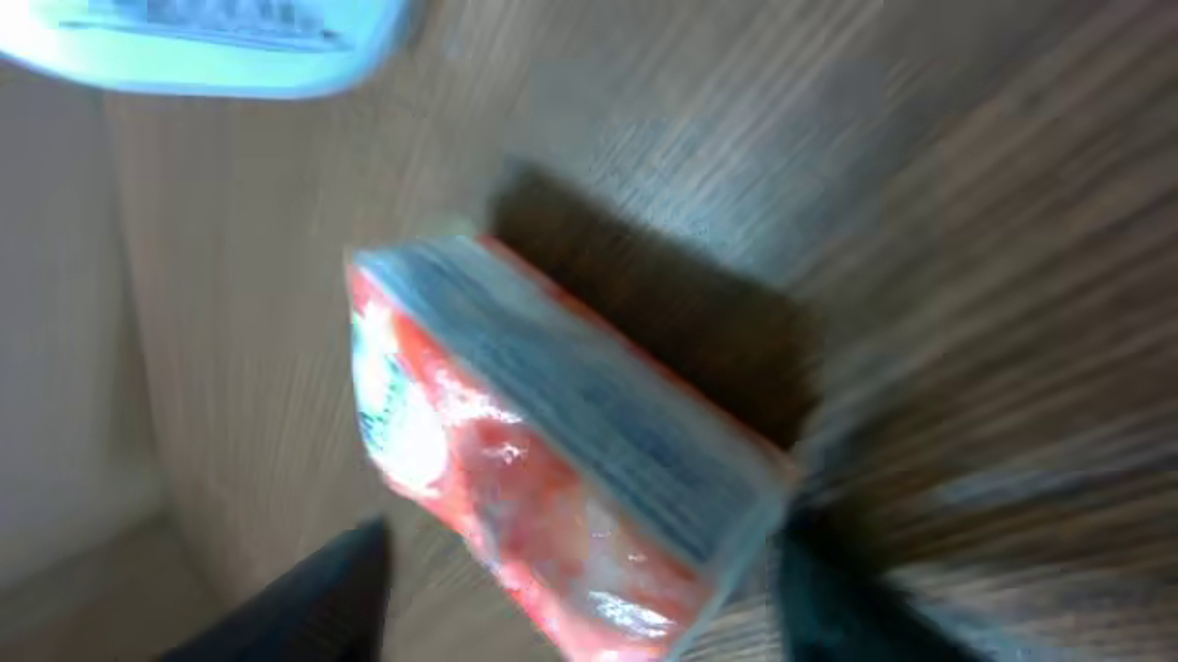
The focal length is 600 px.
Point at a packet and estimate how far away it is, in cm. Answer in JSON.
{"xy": [608, 490], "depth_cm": 7.5}
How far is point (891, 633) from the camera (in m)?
0.060
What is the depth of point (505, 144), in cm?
10.8
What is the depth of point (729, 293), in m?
0.088
